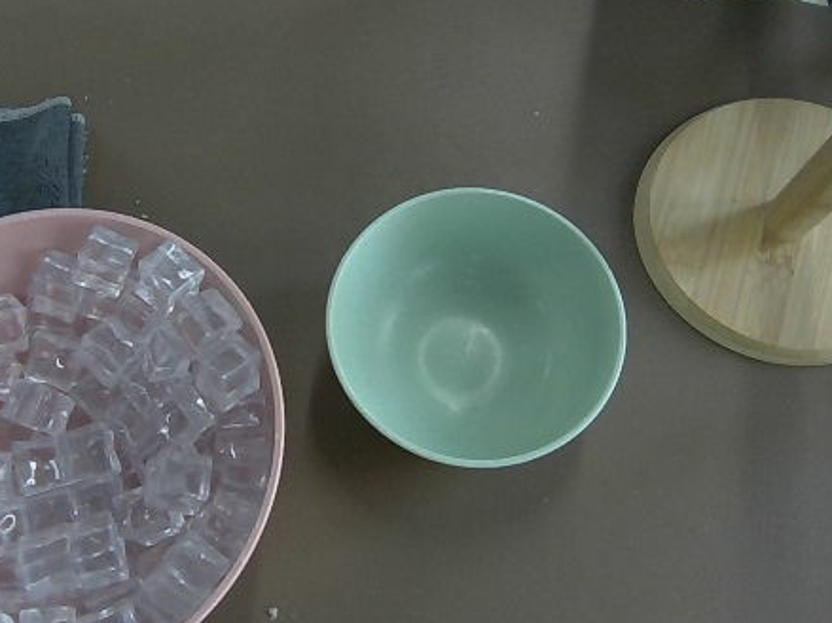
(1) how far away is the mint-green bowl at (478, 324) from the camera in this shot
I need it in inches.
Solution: Estimated at 17.4 inches.
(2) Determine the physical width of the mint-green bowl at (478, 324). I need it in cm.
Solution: About 13.4 centimeters, judging by the image.
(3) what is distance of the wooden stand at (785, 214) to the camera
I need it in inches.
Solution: That's 17.1 inches.
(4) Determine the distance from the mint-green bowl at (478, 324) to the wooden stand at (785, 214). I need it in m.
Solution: I get 0.160 meters.
